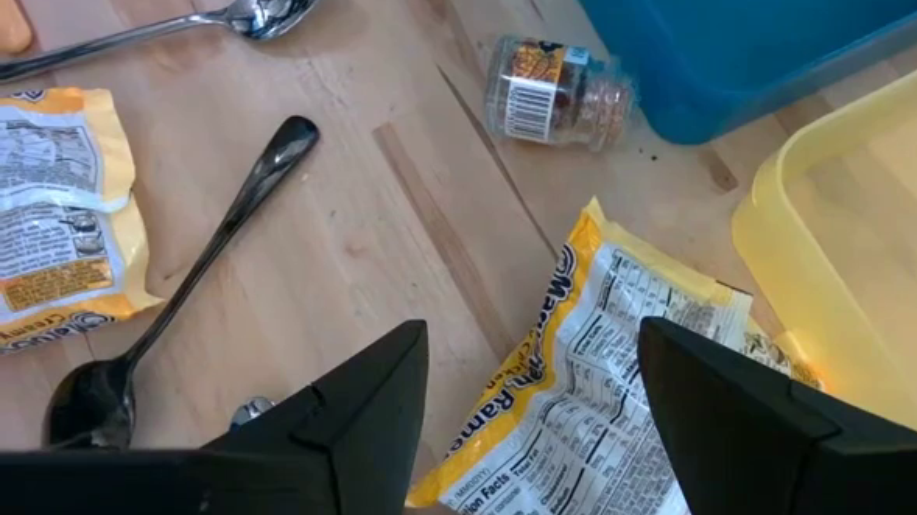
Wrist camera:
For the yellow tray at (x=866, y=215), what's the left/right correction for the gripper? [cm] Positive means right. 14.9
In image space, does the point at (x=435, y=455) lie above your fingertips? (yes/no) no
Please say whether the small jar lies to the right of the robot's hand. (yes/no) yes
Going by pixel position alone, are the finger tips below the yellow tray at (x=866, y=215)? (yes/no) yes
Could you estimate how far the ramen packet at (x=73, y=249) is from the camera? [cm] 21.2
